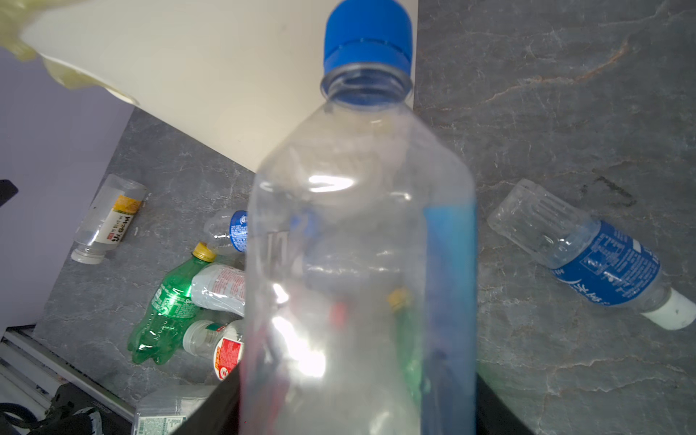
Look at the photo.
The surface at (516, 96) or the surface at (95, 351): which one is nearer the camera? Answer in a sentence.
Comparing how far the surface at (516, 96) and the surface at (95, 351) are from the camera, the nearer is the surface at (516, 96).
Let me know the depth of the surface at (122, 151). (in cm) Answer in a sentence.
The camera sees the surface at (122, 151) at a depth of 53.9cm.
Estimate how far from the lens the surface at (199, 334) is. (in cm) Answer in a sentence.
The surface at (199, 334) lies at roughly 32.6cm from the camera.
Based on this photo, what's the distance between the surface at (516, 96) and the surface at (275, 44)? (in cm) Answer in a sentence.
The direct distance between the surface at (516, 96) and the surface at (275, 44) works out to 34.8cm.
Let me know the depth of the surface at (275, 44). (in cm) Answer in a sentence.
The surface at (275, 44) is at a depth of 10.9cm.
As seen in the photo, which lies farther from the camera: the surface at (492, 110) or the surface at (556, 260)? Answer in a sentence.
In terms of distance to the camera, between the surface at (492, 110) and the surface at (556, 260) the larger belongs to the surface at (492, 110).
